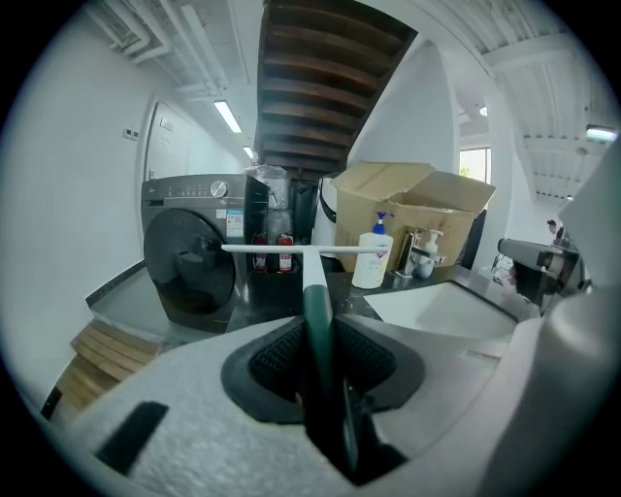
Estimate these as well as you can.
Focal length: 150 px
Of the washing machine near (189, 253) and the handle near (312, 321), nearest the camera position is the handle.
The surface at (440, 237) appears at a camera distance of 469 mm.
Of the surface at (229, 292) and the surface at (310, 146), the one sitting further away is the surface at (310, 146).
In this image, the depth of the surface at (257, 181) is roughly 636 mm.
The handle near (312, 321) and the washing machine near (189, 253) sit about 644 mm from each other.
The surface at (319, 225) sits 1433 mm from the camera.
From the look of it, the surface at (272, 178) is 1265 mm from the camera.
A straight line from the surface at (229, 292) to the surface at (319, 225) would be 1045 mm long.
